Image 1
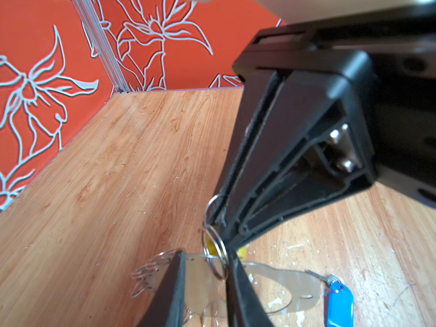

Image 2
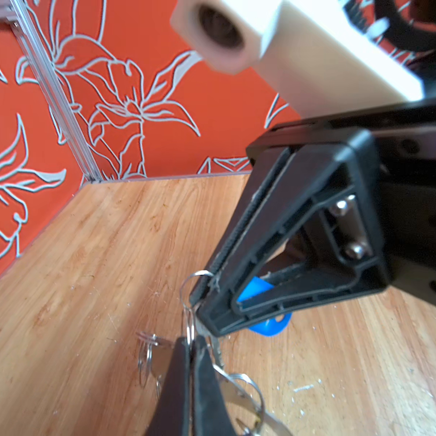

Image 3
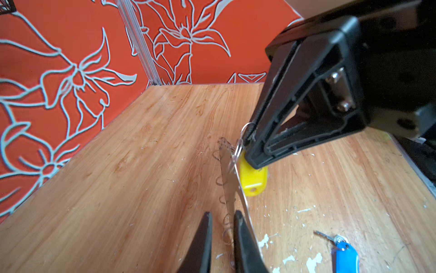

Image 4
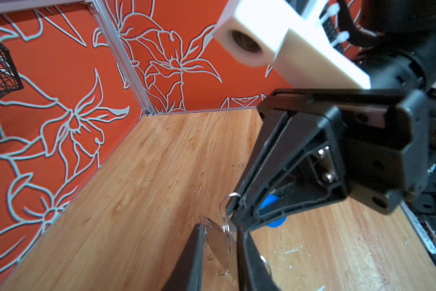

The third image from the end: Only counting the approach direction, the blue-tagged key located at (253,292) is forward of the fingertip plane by 0.02m.
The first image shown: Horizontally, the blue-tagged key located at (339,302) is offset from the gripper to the right.
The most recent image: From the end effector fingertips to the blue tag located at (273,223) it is 0.05m.
